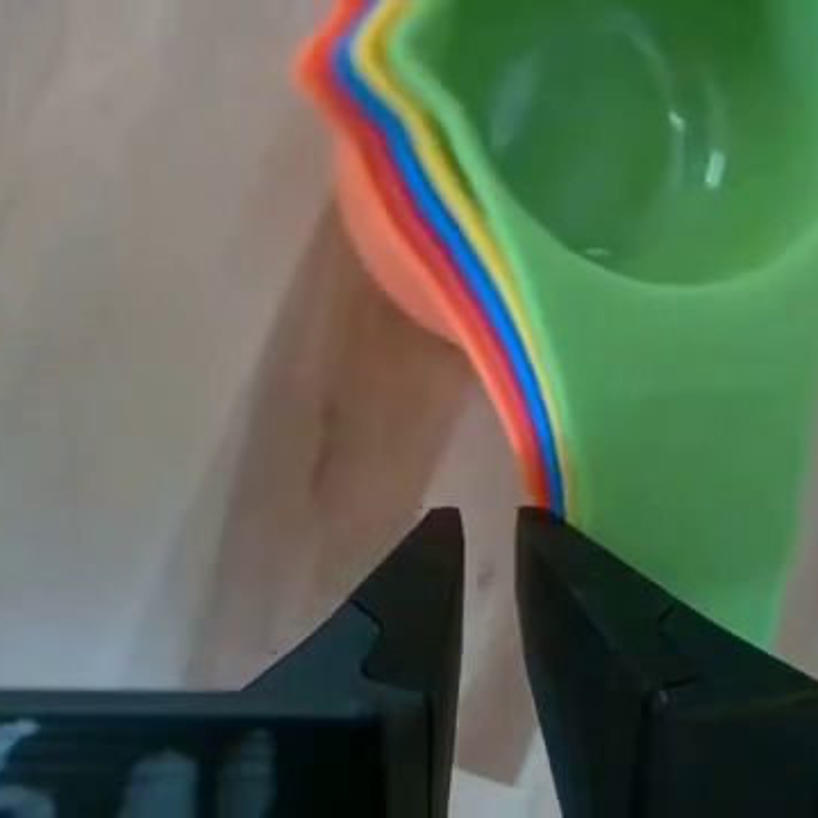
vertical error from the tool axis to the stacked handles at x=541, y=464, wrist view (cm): up 1.4
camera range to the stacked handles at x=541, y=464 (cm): 10.2
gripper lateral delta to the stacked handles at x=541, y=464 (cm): right 0.6
